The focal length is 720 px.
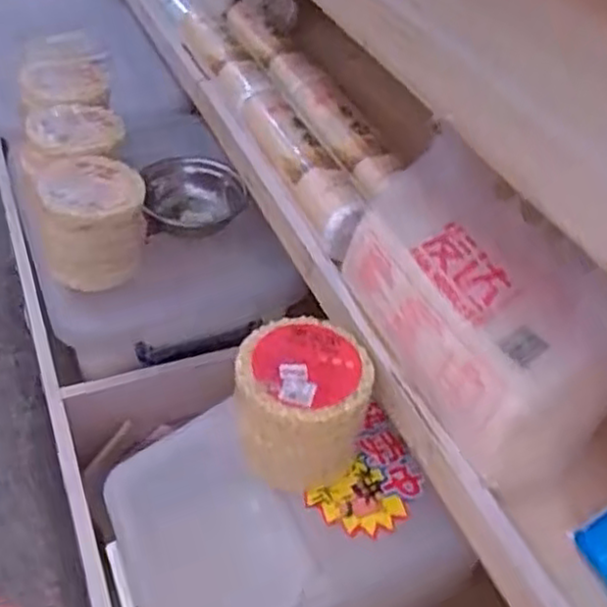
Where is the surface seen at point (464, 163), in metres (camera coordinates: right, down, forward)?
(0.131, -0.115, 0.587)

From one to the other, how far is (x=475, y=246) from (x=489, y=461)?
0.167m

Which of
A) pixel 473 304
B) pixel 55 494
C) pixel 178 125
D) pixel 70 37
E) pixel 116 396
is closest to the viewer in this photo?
pixel 473 304

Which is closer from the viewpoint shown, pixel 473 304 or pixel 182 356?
pixel 473 304

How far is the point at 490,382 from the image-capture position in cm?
52.4

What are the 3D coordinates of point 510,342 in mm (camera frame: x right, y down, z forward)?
(150, 28, 524)

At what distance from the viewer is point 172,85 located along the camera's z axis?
46.23 inches

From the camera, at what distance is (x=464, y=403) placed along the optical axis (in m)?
0.535

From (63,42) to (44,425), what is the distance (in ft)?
3.145

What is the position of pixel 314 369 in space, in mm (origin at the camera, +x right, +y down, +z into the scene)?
(9, 57, 621)

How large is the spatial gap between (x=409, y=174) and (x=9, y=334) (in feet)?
4.858

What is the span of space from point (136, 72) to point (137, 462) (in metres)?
0.778

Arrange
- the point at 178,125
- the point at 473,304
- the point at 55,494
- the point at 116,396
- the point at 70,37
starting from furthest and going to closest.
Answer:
1. the point at 55,494
2. the point at 70,37
3. the point at 178,125
4. the point at 116,396
5. the point at 473,304

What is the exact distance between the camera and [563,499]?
550mm

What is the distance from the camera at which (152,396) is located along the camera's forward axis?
865 mm

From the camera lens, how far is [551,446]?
545 mm

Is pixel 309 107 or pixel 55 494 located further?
pixel 55 494

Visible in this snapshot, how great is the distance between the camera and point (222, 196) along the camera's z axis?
37.01 inches

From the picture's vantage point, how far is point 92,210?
2.460 ft

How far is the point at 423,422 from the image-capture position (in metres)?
0.578

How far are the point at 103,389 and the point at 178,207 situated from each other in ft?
0.866

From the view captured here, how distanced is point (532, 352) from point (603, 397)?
0.233 ft
